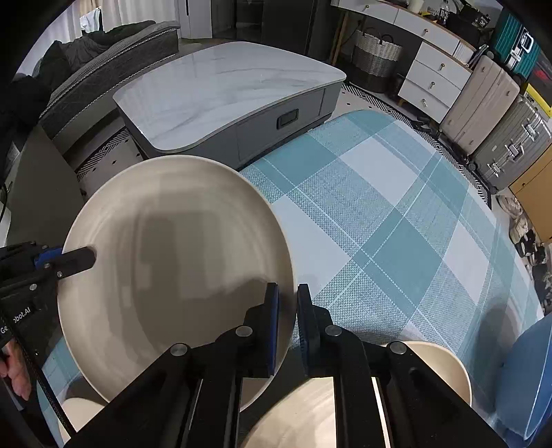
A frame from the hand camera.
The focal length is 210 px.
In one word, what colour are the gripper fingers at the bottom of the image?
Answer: Black
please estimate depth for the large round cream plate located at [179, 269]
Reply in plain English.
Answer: I'd say 14 cm.
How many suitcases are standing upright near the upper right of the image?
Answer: There are two suitcases standing upright.
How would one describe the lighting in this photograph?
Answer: Bright indoor lighting
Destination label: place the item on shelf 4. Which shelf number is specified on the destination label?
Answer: The destination label specifies shelf 4.
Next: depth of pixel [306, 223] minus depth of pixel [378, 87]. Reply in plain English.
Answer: -93 cm, approximately.
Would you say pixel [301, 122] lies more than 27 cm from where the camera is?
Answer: Yes.
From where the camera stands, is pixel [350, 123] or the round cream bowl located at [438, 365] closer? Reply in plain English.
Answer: The round cream bowl located at [438, 365], it seems.
